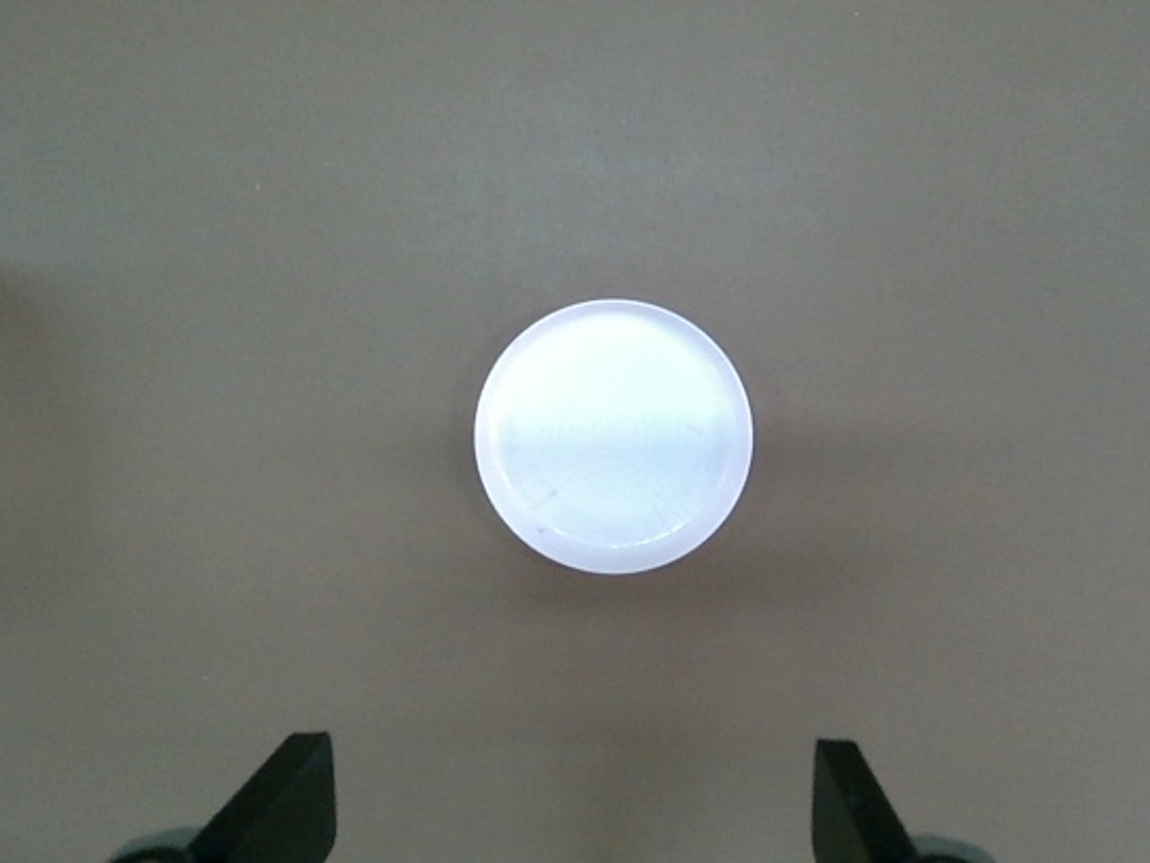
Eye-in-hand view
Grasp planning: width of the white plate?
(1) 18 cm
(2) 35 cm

1

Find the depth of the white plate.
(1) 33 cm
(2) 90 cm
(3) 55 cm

3

